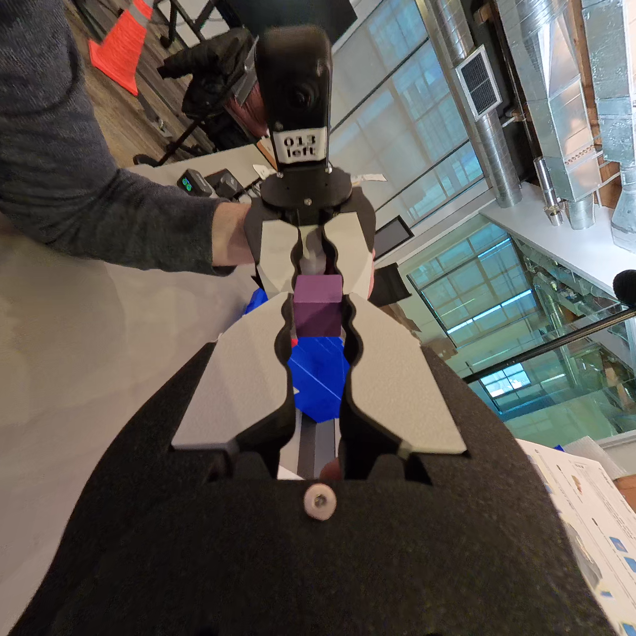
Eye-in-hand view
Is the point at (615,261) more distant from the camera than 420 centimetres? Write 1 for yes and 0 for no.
0
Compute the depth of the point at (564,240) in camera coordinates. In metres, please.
about 3.266 metres
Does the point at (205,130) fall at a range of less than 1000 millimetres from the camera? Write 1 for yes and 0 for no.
0
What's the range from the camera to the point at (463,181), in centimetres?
about 481.7 centimetres
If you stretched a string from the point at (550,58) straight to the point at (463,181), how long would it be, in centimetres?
about 263.2 centimetres
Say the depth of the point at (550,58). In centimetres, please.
about 227.7 centimetres
